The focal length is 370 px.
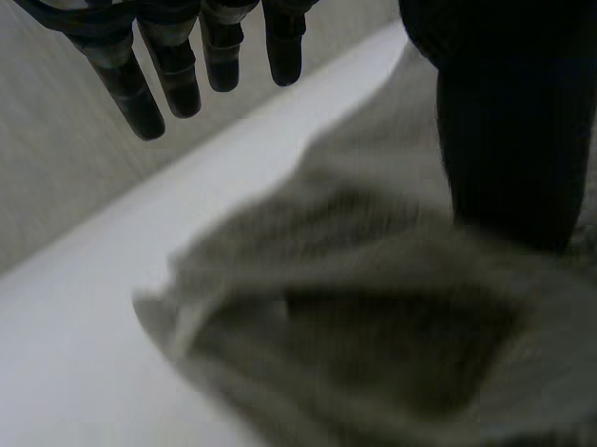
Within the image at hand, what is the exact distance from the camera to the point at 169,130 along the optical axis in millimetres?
648

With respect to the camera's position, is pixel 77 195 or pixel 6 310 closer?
pixel 6 310

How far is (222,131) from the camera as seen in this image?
690 mm

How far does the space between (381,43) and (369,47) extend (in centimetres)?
2.7

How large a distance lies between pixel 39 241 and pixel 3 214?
0.195 feet

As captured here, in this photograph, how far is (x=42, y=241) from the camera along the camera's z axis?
571 millimetres

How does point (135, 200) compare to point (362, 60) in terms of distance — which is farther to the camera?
point (362, 60)

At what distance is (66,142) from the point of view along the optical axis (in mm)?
569

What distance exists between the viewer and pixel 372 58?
0.722 meters

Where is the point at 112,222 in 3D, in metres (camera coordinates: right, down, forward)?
(-0.270, -0.001, 0.541)

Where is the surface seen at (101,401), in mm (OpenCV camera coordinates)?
(-156, 142, 291)

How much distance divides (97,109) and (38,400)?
439mm

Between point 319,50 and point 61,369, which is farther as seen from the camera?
point 319,50

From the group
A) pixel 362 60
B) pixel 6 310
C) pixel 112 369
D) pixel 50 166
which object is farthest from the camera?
pixel 362 60

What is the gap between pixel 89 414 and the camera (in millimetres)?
285

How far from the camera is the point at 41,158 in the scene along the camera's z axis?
0.555 metres

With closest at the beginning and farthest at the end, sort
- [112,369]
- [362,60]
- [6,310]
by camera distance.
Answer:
[112,369], [6,310], [362,60]

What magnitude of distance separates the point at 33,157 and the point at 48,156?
0.75 inches

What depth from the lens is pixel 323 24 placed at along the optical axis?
78.3cm

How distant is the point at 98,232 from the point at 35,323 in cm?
16.0

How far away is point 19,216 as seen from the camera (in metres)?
0.551

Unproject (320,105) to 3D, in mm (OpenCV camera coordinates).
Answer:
(36, -189, 601)

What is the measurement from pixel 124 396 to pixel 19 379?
130mm
